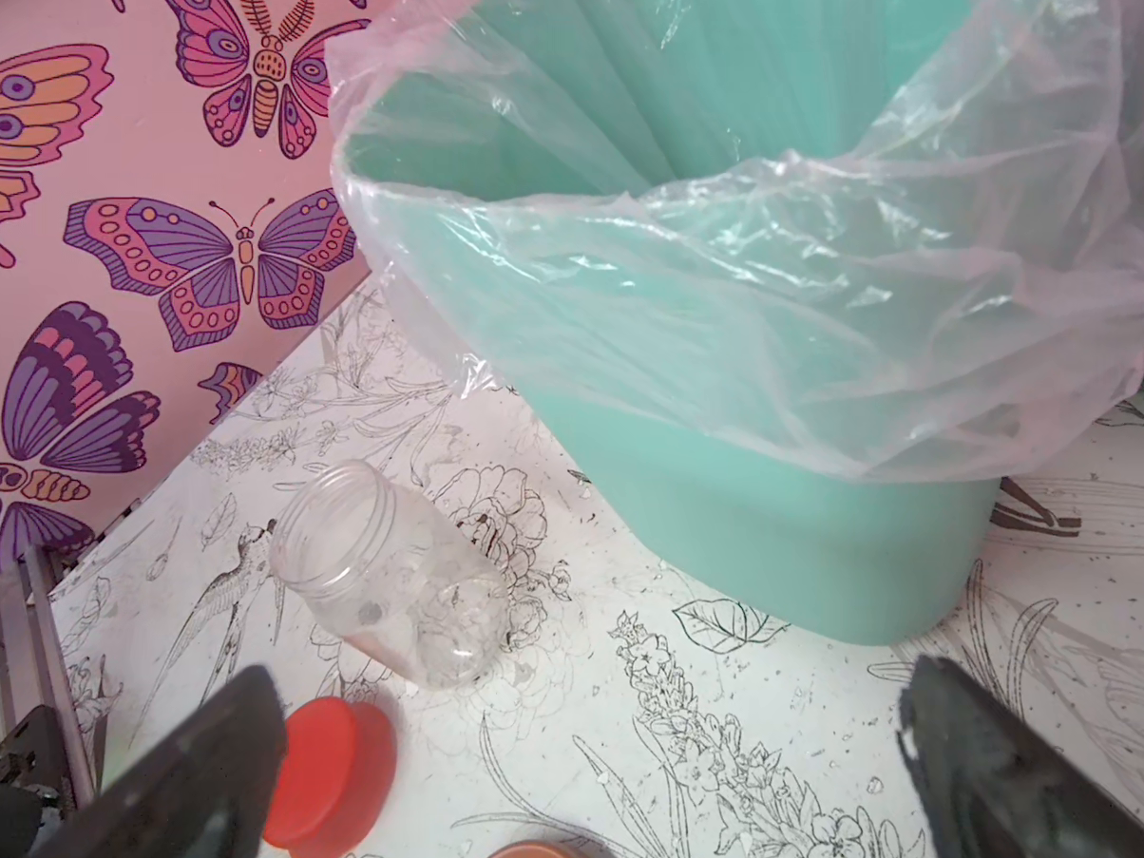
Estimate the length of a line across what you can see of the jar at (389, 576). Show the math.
Actual size ≈ 13.5 cm
Edges: (301, 491), (485, 668)
Size in the image = √((485 − 301)² + (668 − 491)²) = 255 px
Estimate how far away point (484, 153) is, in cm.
26.0
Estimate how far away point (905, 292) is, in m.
0.112
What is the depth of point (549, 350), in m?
0.188
